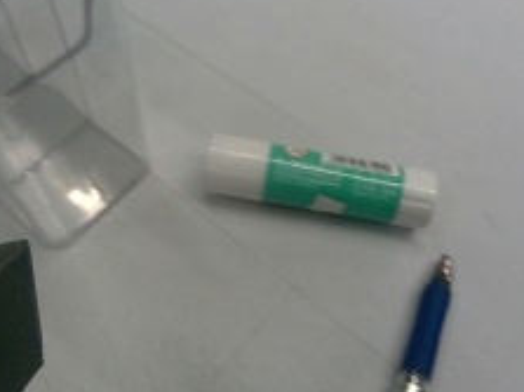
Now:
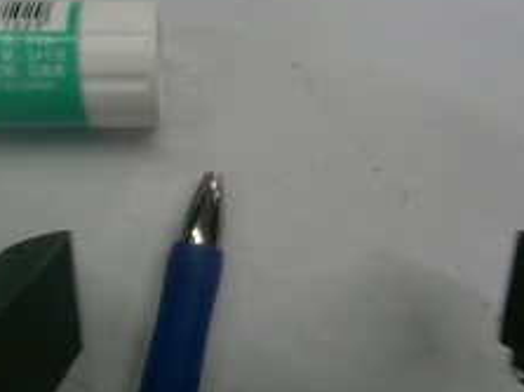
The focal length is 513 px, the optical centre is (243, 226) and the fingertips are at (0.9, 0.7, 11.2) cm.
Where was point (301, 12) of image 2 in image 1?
[490, 189]
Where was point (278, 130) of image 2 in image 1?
[477, 242]
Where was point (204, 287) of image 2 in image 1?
[441, 306]
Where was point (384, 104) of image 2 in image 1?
out of view
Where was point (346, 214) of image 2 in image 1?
[513, 292]
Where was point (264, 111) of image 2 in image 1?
[469, 232]
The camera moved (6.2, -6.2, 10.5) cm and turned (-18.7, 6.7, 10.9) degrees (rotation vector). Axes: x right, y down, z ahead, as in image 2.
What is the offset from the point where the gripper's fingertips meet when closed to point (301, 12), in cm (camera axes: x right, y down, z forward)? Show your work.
Match in image 1: (490, 189)
Lens distortion: small
Corrected for the turn = (490, 189) rotated by (18.7, -6.7, -10.9) degrees = (411, -27)
Shift in x = 411 - 301 = 110 px
Pixels from centre = 411 - 243 = 168 px
Depth = (focal length * move right - pixels from centre * move ahead) / shift = (513 * 6.2 - 168 * 10.5) / 110 = (3180.6 - 1764) / 110 = 1416.6 / 110 = 12.9 cm
Right of the camera = (x - centre x) * depth / focal length = (301 - 243) * 12.9 / 513 = 1.5 cm
Down from the camera = (y - centre y) * depth / focal length = (12 - 226) * 12.9 / 513 = -5.4 cm
Offset = (right, down, depth) - fingertips = (1.5, -5.4, 12.9) - (0.9, 0.7, 11.2) = (0.6, -6.1, 1.7) cm
Would closing now pinch that exact spot? no
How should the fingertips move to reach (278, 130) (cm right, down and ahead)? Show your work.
Match in image 1: (477, 242)
Lens distortion: small
Corrected for the turn = (477, 242) rotated by (18.7, -6.7, -10.9) degrees = (402, 33)
Shift in x = 402 - 278 = 124 px
Pixels from centre = 402 - 243 = 159 px
Depth = (focal length * move right - pixels from centre * move ahead) / shift = (513 * 6.2 - 159 * 10.5) / 124 = (3180.6 - 1669.5) / 124 = 1511.1 / 124 = 12.2 cm
Right of the camera = (x - centre x) * depth / focal length = (278 - 243) * 12.2 / 513 = 0.8 cm
Down from the camera = (y - centre y) * depth / focal length = (130 - 226) * 12.2 / 513 = -2.3 cm
Offset = (right, down, depth) - fingertips = (0.8, -2.3, 12.2) - (0.9, 0.7, 11.2) = (-0.1, -3.0, 1.0) cm
Would closing now pinch that exact spot? no
